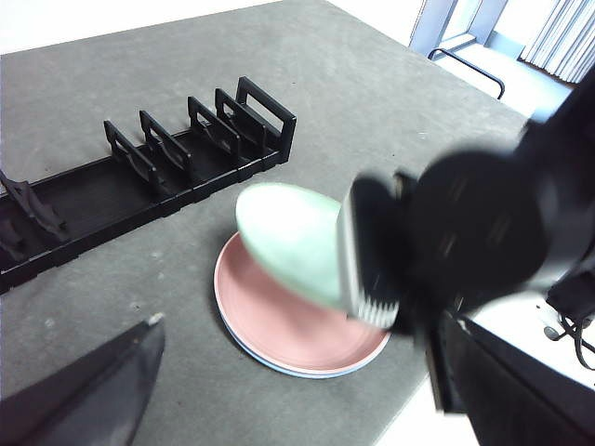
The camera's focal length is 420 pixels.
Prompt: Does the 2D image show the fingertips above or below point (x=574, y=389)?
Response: Above.

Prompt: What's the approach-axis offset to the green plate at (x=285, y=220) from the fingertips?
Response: 28.8 cm.

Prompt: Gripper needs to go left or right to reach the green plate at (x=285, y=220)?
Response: Left.

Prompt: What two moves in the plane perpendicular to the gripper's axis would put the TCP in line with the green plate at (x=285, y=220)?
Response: Left by 2.0 cm / down by 7.3 cm.

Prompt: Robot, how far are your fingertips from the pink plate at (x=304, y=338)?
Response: 33.5 cm.

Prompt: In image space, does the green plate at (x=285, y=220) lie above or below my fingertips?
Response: Above.

